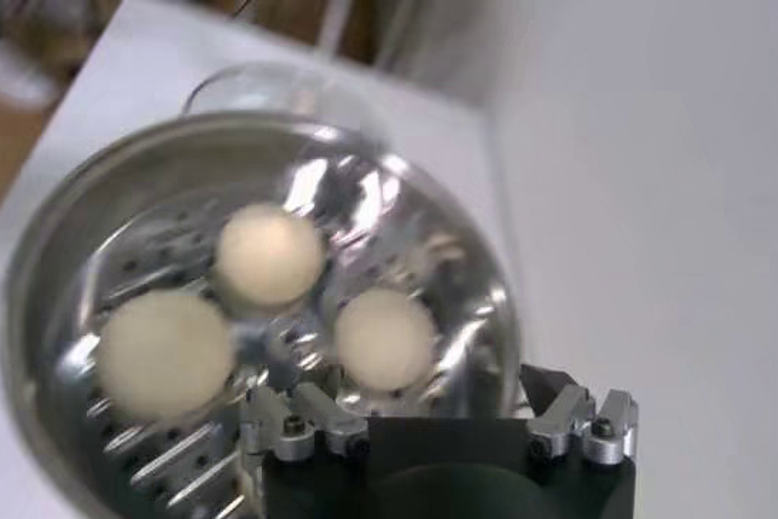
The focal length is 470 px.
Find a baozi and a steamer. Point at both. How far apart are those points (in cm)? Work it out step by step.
Baozi: pixel (269, 253), depth ≈ 32.9 cm
Steamer: pixel (50, 272), depth ≈ 25.6 cm
Offset across the image ≈ 10.0 cm
Depth offset = 32.9 − 25.6 = 7.3 cm
Distance = √(offset across the image² + depth offset²) = √(10.0² + 7.3²) = 12.4 cm
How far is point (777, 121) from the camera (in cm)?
38.7
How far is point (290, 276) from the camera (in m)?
0.337
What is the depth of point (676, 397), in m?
0.418
